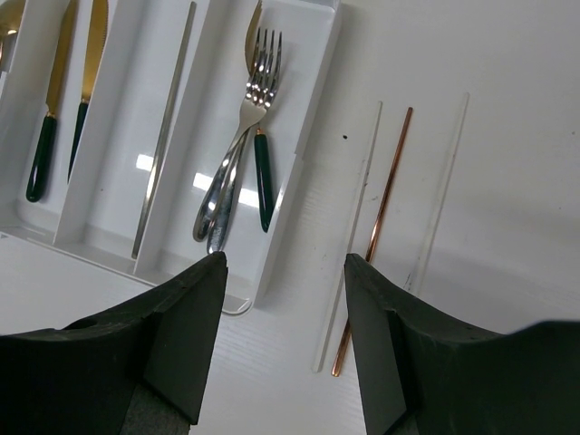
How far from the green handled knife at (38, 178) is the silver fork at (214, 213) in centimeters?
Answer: 17.5 cm
